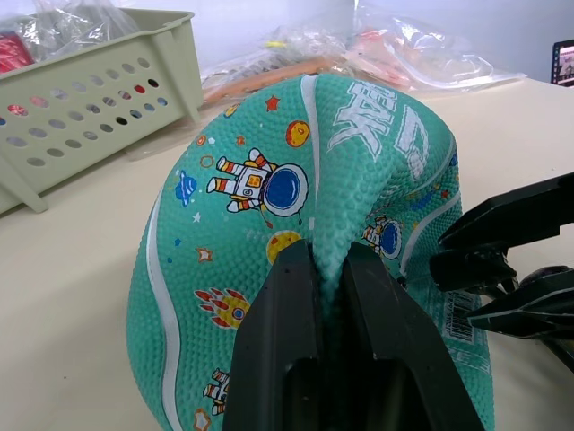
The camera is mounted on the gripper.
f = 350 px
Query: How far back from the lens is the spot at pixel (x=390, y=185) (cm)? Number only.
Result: 9.8
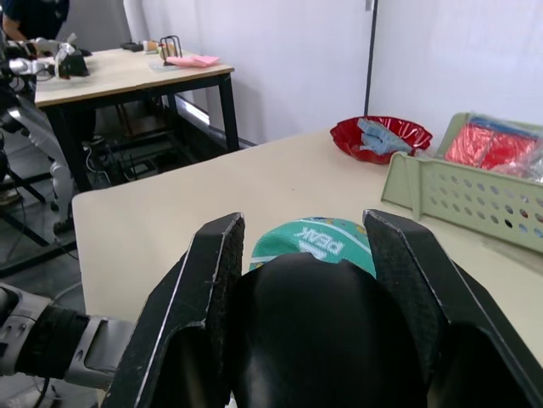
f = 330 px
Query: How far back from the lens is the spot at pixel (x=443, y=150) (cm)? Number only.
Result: 68.1
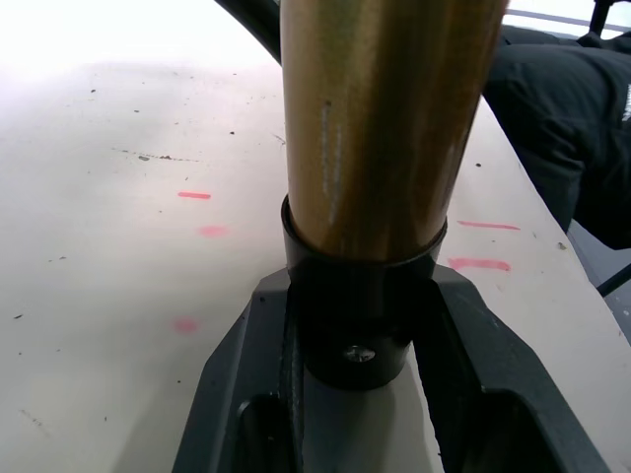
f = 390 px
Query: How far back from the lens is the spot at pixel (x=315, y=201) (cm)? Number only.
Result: 6.2
